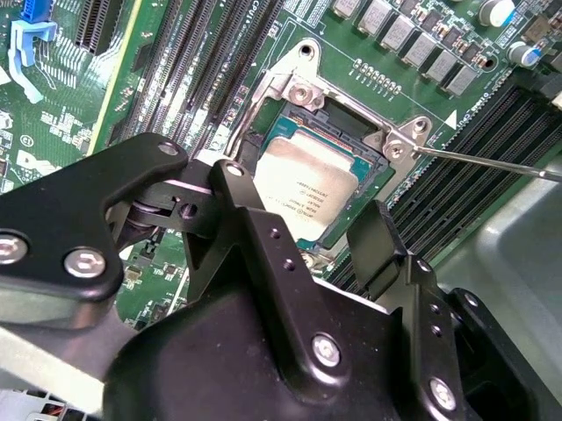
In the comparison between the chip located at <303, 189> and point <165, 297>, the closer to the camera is the chip located at <303, 189>.
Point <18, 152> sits 14 cm from the camera.
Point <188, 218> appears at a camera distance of 11 cm.
